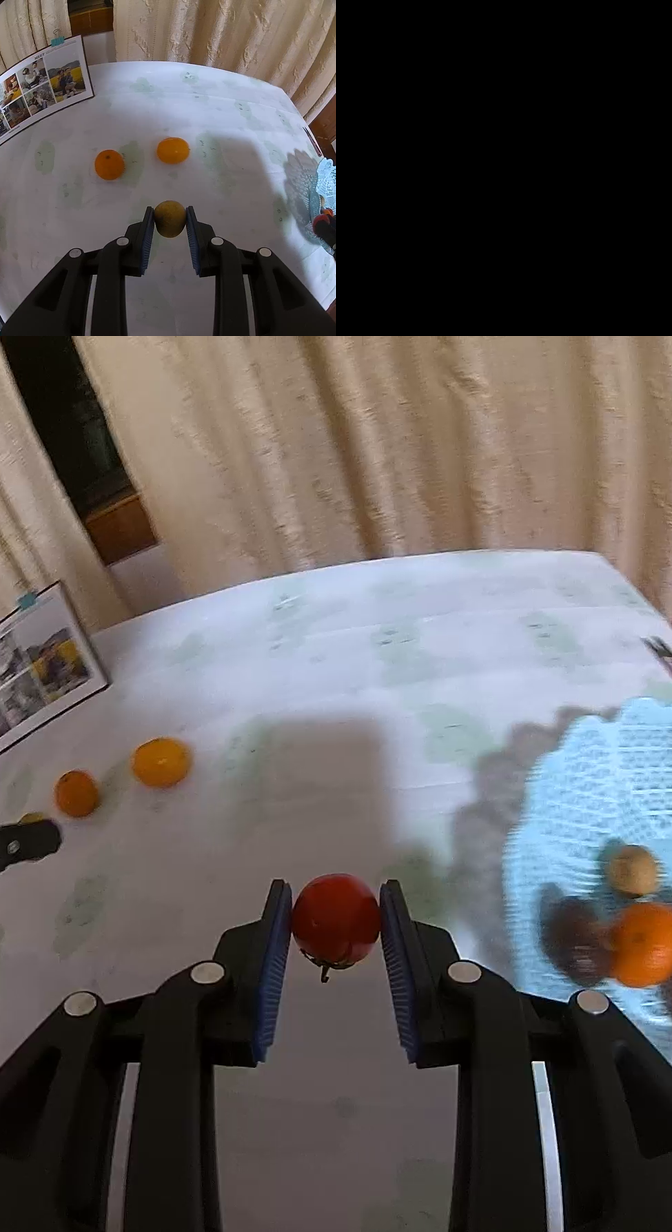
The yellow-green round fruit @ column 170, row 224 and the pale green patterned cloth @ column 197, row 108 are twenty-four centimetres apart.
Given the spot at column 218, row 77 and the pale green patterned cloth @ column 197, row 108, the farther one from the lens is the spot at column 218, row 77.
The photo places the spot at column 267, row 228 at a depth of nineteen centimetres.
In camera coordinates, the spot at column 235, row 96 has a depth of thirty-three centimetres.
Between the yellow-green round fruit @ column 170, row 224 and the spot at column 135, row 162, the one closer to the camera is the yellow-green round fruit @ column 170, row 224.
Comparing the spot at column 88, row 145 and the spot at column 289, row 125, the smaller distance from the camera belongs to the spot at column 88, row 145.
